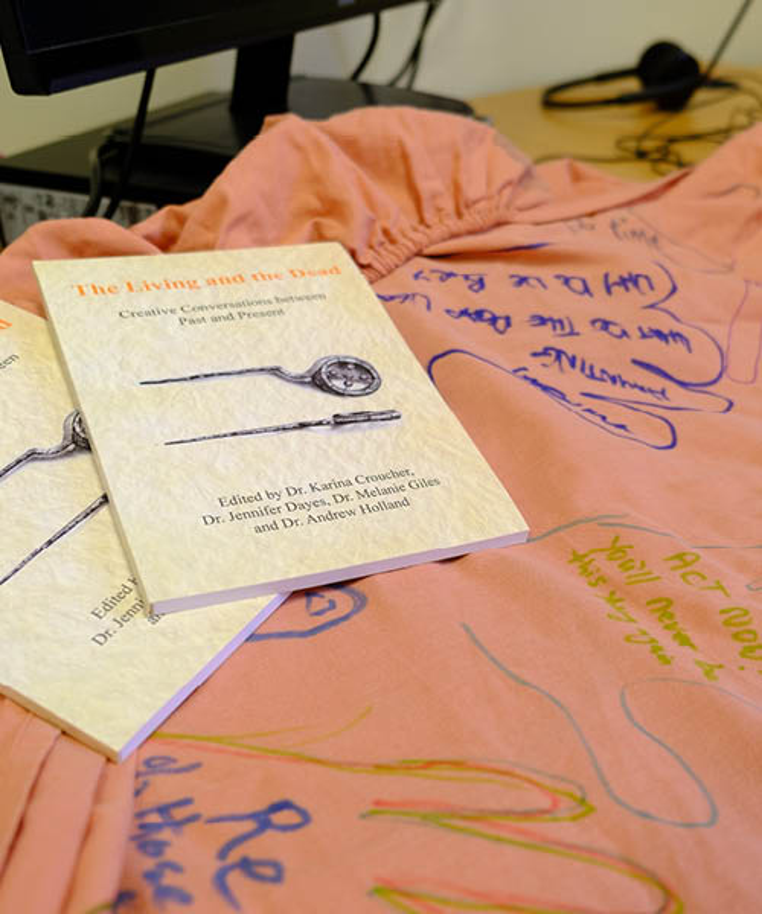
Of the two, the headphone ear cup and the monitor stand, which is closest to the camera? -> The monitor stand is the nearer one.
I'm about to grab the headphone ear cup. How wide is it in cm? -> About 5.9 cm.
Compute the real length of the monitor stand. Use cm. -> 23.5 cm or so.
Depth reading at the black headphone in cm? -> Depth: 123.3 cm.
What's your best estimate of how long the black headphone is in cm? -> 16.6 cm or so.
